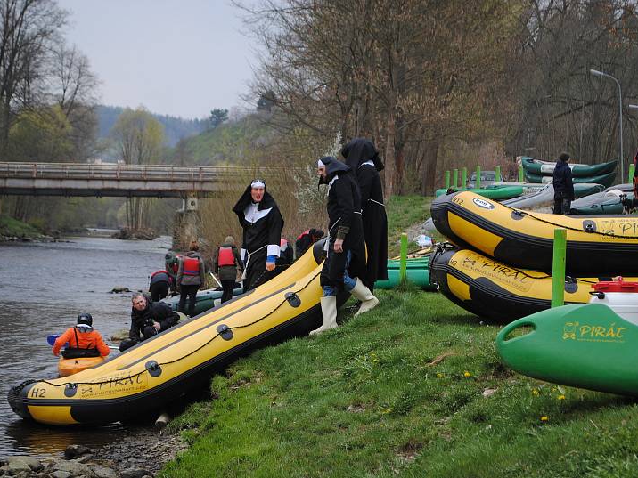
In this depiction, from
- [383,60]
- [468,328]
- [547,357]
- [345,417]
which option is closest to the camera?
[547,357]

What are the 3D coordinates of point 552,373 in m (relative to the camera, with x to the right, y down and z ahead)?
(1.56, 0.90, 5.99)

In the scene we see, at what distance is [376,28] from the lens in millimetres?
29555

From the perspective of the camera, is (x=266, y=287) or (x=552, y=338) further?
(x=266, y=287)

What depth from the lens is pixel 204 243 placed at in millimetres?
33142

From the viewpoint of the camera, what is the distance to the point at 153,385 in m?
10.3

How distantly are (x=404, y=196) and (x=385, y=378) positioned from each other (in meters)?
25.2

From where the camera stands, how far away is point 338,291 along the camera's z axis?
11.5 meters

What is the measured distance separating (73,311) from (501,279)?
15.8 metres

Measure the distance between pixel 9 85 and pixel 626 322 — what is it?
59.4 m

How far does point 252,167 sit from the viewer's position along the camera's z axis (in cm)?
3178

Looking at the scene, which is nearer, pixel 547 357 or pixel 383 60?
pixel 547 357

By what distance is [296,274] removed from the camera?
40.6 feet

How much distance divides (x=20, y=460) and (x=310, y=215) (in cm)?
1994

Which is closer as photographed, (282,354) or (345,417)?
(345,417)

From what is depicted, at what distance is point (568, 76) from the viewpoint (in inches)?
1655

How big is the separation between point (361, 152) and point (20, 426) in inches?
211

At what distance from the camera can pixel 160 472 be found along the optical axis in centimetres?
807

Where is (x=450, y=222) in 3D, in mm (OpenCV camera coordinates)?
(1502, -193, 10252)

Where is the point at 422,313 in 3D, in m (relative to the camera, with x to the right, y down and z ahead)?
(1.24, 0.90, 10.75)

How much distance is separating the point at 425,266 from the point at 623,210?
9846 mm

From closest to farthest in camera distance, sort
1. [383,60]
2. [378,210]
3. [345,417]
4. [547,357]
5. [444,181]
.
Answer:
[547,357], [345,417], [378,210], [383,60], [444,181]

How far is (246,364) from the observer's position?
1068 cm
